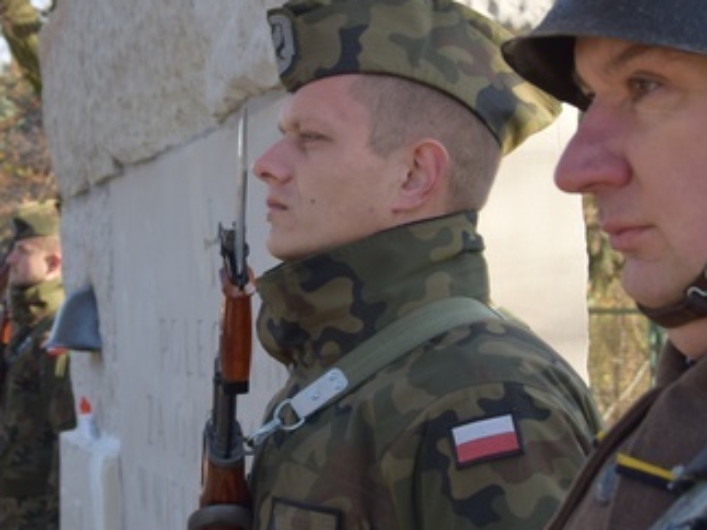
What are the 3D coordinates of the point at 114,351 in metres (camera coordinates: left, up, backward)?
(0.72, -0.26, -5.15)

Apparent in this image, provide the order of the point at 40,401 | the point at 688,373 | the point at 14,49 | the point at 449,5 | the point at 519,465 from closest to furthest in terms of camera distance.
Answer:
1. the point at 688,373
2. the point at 519,465
3. the point at 449,5
4. the point at 40,401
5. the point at 14,49

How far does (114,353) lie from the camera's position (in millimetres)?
5158

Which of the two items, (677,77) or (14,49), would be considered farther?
(14,49)

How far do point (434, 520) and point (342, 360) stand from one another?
0.33m

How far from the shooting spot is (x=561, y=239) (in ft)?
9.67

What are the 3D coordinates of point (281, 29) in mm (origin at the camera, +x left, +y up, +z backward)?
(108, 350, -2558)

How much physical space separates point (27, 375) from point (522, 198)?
414 cm

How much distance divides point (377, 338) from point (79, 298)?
11.1 feet

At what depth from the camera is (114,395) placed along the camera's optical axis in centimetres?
516

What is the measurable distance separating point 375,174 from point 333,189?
2.5 inches

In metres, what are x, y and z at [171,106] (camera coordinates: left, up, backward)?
(0.44, 0.39, -4.17)

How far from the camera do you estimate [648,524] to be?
137 cm

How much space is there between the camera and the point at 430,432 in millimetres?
2217

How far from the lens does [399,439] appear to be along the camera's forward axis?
7.30 feet

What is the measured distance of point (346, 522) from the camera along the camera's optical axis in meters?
2.22

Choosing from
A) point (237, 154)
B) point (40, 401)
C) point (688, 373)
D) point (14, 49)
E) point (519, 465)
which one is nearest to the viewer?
point (688, 373)

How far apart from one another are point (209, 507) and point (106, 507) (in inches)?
98.2

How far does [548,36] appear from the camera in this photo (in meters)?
1.52

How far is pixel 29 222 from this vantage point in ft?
23.6

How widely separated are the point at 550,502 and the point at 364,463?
0.25m

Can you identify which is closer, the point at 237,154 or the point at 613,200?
the point at 613,200

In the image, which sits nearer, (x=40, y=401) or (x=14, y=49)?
(x=40, y=401)
